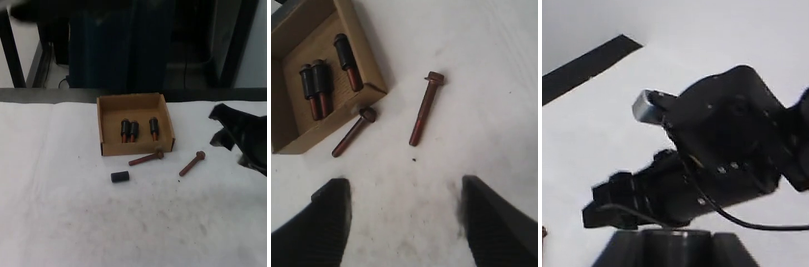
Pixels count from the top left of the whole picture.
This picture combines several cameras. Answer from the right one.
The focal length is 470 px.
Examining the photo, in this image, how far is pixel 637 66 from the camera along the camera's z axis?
3.180 feet

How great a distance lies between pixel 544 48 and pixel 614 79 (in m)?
0.34

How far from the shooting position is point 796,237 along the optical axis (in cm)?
71.0

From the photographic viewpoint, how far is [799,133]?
1.153 feet

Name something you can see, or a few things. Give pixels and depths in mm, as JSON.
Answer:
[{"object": "table", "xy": [602, 127], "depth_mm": 816}]

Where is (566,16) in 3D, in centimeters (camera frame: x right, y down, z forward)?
(-24.2, -25.9, 106.2)

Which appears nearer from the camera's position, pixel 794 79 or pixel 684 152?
pixel 684 152

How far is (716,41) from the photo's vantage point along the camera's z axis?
85.1 cm

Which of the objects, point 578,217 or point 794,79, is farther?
point 794,79

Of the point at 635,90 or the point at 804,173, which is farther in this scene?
the point at 635,90

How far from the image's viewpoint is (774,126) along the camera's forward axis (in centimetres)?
34.1

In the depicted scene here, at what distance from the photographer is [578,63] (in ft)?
3.08

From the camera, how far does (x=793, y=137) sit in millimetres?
355

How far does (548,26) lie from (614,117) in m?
0.40

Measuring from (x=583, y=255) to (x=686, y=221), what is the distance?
249mm

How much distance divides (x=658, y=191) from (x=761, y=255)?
312 mm

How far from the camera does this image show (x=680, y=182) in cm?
40.7

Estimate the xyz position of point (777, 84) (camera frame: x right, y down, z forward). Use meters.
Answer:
(0.176, -0.085, 0.823)
